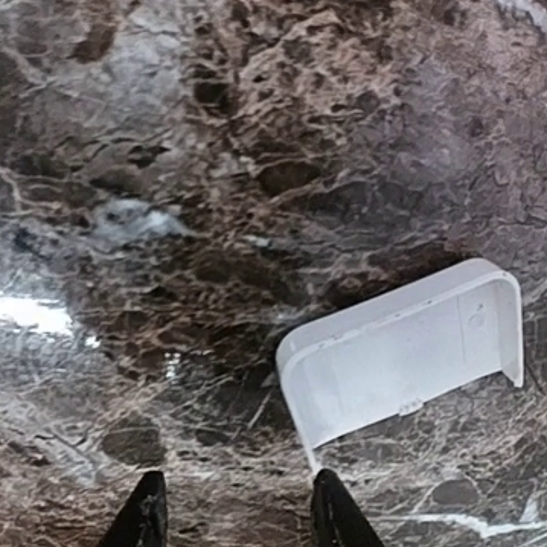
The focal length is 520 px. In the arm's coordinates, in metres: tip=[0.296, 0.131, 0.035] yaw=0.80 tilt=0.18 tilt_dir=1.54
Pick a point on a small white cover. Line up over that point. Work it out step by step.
Small white cover: pixel (364, 364)
Where the gripper would land: (225, 420)
Offset right in the picture ≈ 0.029 m
Offset up in the picture ≈ 0.018 m
Picture right, in the arm's axes = (cos(yaw), sin(yaw)) = (cos(0.80), sin(0.80)) = (0.697, 0.717)
Picture up, in the arm's axes = (-sin(yaw), cos(yaw)) = (-0.717, 0.697)
Move = offset right × picture right + offset up × picture up = 0.029 × (0.697, 0.717) + 0.018 × (-0.717, 0.697) = (0.007, 0.033) m
New position = tip + move = (0.296, 0.131) + (0.007, 0.033) = (0.303, 0.164) m
Length of the move = √(0.007² + 0.033²) = 0.034 m
Lined up before the move (within 0.02 m)? 0.034 ≥ 0.02, so no
